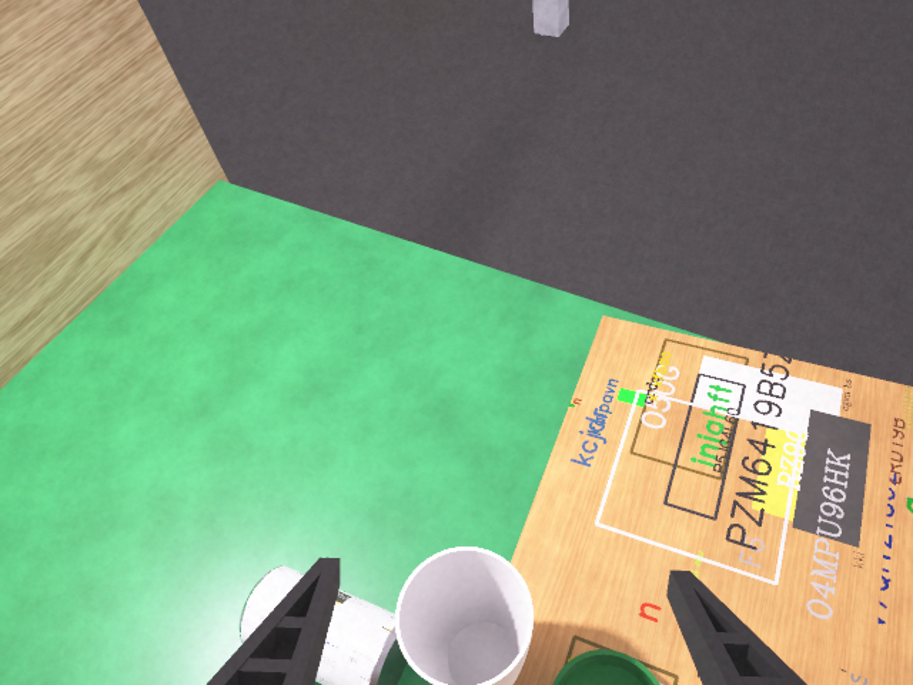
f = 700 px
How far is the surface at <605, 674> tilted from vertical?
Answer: 90°.
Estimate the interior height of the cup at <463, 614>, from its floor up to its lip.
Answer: 4.7 in.
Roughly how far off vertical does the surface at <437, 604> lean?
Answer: 7°.
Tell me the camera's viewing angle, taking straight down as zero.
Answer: 38°.
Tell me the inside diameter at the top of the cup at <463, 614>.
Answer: 3.4 in.
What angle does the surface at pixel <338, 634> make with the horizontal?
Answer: 1°.
